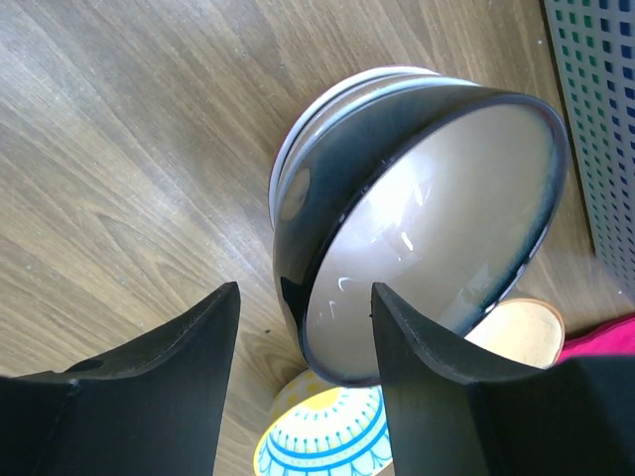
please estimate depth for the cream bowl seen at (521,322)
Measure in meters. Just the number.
0.31
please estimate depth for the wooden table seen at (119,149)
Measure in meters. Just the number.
0.21
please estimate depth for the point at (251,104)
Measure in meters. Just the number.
0.22
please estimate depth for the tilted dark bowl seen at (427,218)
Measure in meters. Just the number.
0.18
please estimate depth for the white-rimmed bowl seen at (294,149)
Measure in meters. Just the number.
0.15
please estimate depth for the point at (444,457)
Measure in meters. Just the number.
0.07
